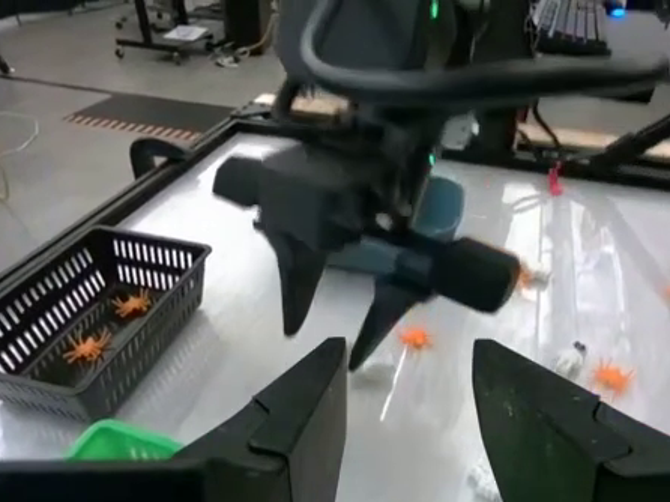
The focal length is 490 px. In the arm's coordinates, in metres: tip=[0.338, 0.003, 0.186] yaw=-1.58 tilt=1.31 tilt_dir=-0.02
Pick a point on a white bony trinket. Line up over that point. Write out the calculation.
White bony trinket: pixel (568, 361)
Going straight down, the gripper lands: below the image
Gap right in the image ≈ 0.144 m
Gap up in the image ≈ 0.176 m
Image right, in the arm's axes = (cos(yaw), sin(yaw)) = (cos(-1.58), sin(-1.58)) = (-0.009, -1.000)
Image up, in the arm's axes = (-sin(yaw), cos(yaw)) = (1.000, -0.009)
Move = gap right * image right + gap up * image up = 0.144 * (-0.009, -1.000) + 0.176 * (1.000, -0.009) = (0.175, -0.146) m
Target = tip + move = (0.338, 0.003) + (0.175, -0.146) = (0.513, -0.143) m
Length of the move = sqrt(0.175^2 + (-0.146)^2) = 0.228 m
Lined up to begin with (within 0.02 m)? 0.228 >= 0.02, so no
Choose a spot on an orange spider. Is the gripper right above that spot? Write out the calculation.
Orange spider: pixel (87, 350)
Going straight down, the gripper lands: below the image
Gap right in the image ≈ -0.210 m
Gap up in the image ≈ 0.182 m
Image right, in the arm's axes = (cos(yaw), sin(yaw)) = (cos(-1.58), sin(-1.58)) = (-0.009, -1.000)
Image up, in the arm's axes = (-sin(yaw), cos(yaw)) = (1.000, -0.009)
Move = gap right * image right + gap up * image up = -0.210 * (-0.009, -1.000) + 0.182 * (1.000, -0.009) = (0.184, 0.208) m
Target = tip + move = (0.338, 0.003) + (0.184, 0.208) = (0.522, 0.211) m
Length of the move = sqrt(0.184^2 + 0.208^2) = 0.278 m
Lined up (within 0.02 m)? 0.278 >= 0.02, so no
